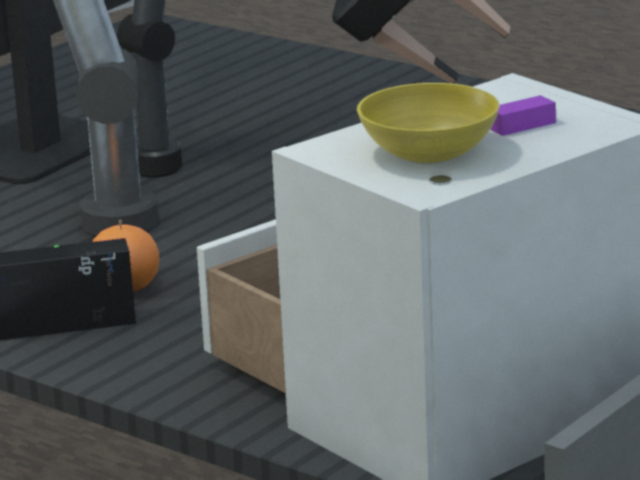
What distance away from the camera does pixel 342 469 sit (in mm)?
2240

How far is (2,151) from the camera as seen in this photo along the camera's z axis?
3.09 meters

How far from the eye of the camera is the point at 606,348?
2266mm

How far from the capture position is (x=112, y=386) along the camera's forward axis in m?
2.43

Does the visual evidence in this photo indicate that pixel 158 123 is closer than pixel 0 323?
No

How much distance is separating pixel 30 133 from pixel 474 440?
3.582ft

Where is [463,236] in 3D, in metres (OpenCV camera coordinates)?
(0.132, -0.003, 2.091)

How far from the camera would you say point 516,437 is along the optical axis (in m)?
2.22

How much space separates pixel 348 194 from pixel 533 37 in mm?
4190

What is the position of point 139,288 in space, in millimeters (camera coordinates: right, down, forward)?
(-210, 56, 2643)

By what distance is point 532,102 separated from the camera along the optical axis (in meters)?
2.24

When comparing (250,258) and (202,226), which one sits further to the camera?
(202,226)

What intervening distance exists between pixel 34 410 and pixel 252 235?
194.1cm

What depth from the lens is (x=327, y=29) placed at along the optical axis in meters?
6.40

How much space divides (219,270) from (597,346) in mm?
419

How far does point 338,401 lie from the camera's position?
2.24 metres

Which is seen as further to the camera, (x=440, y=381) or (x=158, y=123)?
(x=158, y=123)
